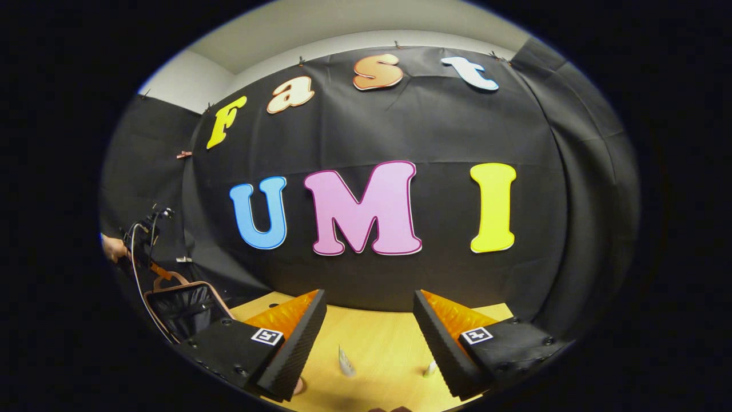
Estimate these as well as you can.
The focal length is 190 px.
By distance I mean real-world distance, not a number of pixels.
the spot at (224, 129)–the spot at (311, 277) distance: 101 centimetres
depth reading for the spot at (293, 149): 61 centimetres
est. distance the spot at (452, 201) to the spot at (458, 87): 48 centimetres
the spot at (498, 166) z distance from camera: 44 centimetres
